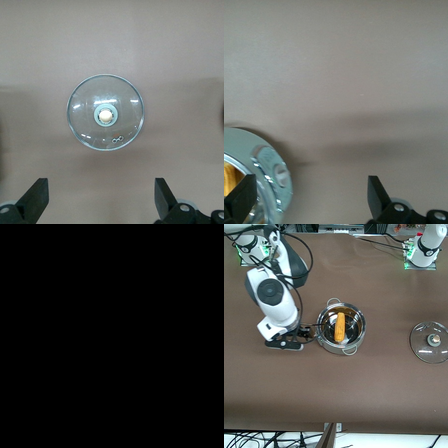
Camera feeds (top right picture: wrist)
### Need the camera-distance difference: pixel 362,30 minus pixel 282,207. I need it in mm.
77 millimeters.

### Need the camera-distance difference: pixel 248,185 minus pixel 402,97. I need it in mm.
-272 millimeters.

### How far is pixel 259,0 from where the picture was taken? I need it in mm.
367 millimeters.

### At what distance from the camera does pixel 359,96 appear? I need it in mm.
400 millimeters.

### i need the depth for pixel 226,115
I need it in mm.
388 millimeters.

